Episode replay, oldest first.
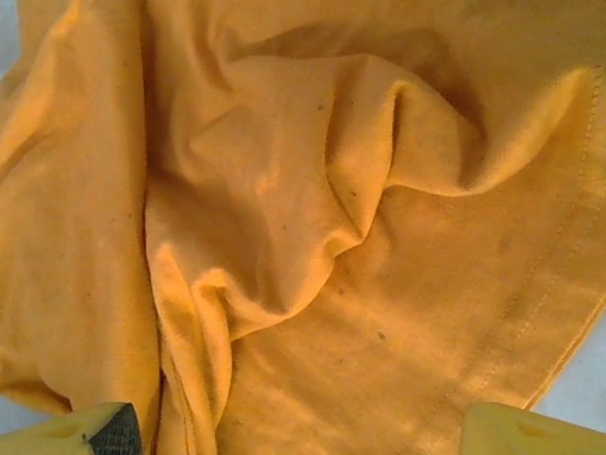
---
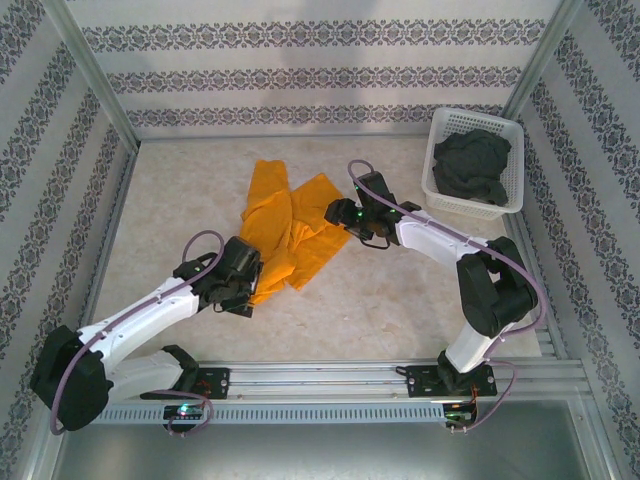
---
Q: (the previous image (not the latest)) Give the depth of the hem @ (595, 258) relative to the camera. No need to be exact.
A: I'd say 15 cm.
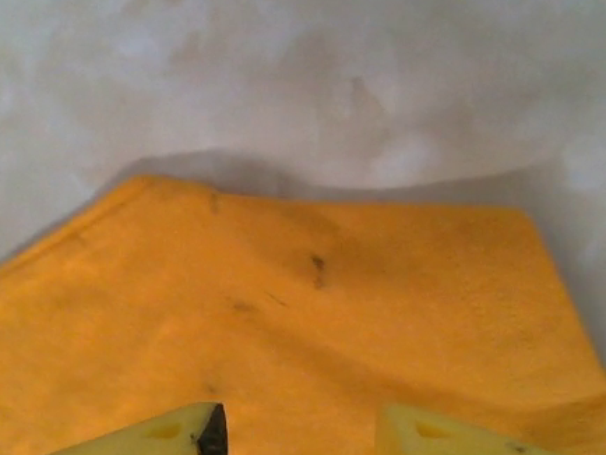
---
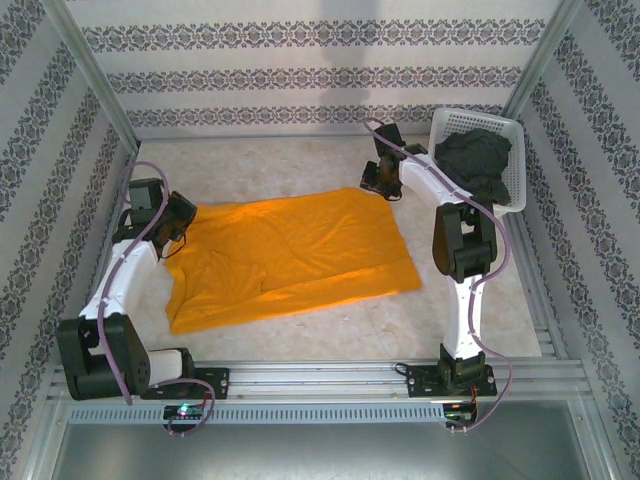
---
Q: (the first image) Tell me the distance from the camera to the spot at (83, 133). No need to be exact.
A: Approximately 26 cm.
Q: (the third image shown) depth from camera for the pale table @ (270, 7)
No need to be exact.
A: Its depth is about 16 cm.
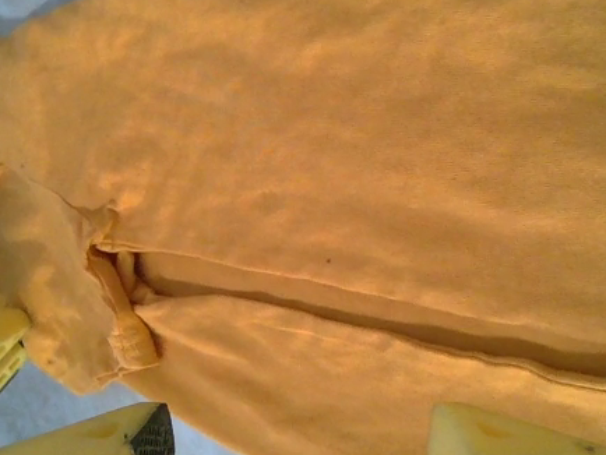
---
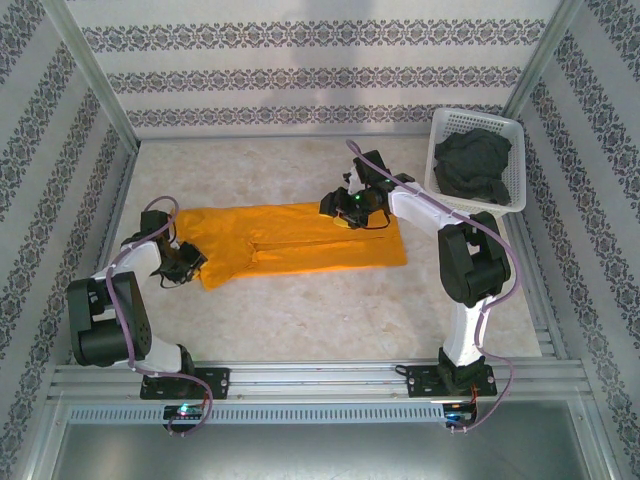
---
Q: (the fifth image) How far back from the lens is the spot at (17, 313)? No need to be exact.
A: Around 38 cm.
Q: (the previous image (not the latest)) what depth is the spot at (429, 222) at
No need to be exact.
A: That's 17 cm.
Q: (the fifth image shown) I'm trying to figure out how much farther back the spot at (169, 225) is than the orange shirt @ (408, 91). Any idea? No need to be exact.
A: Estimated 10 cm.
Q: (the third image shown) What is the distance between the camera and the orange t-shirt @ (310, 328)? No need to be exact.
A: The depth is 17 cm.
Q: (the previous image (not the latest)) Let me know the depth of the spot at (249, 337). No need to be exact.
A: Depth: 25 cm.
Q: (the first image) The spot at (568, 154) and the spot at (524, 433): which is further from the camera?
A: The more distant is the spot at (568, 154).
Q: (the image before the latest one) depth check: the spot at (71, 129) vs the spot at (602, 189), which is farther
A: The spot at (71, 129) is more distant.
